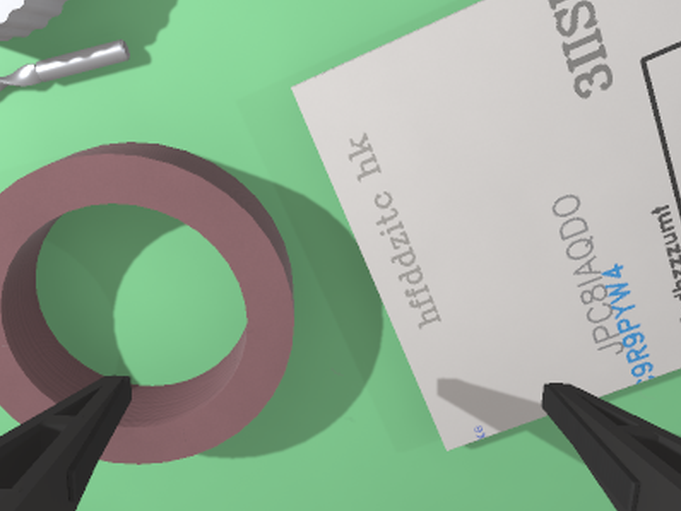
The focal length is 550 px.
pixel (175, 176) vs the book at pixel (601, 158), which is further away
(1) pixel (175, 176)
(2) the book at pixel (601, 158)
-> 2
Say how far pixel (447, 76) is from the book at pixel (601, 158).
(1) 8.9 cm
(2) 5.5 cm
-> 2
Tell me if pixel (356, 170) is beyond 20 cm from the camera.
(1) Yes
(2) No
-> 2
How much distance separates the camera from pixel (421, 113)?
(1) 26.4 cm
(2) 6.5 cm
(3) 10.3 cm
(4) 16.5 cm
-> 4
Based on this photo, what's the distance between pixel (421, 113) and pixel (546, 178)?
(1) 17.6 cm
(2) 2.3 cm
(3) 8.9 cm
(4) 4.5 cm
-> 4
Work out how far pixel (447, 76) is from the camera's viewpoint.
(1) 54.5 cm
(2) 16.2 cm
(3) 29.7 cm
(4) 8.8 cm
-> 2
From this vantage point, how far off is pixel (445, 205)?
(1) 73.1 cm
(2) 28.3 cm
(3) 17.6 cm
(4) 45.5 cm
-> 3
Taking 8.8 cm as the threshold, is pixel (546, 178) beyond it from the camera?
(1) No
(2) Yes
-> 2
